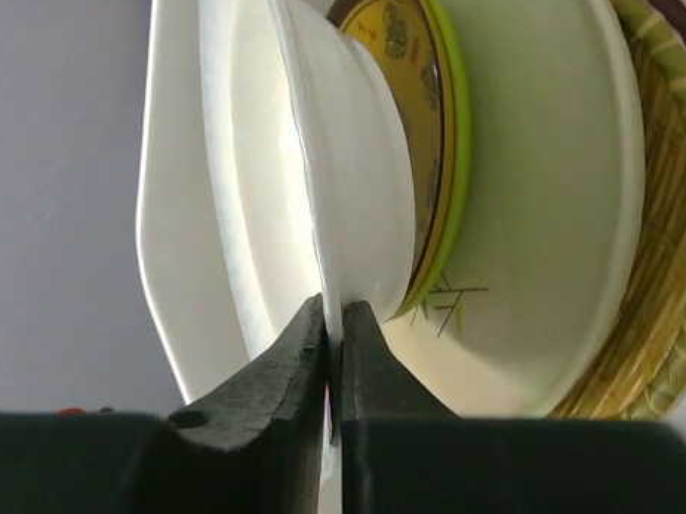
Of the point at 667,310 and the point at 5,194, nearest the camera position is the point at 667,310.
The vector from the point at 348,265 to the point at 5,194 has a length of 71.2 centimetres.
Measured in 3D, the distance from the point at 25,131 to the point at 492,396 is 69.7 centimetres.
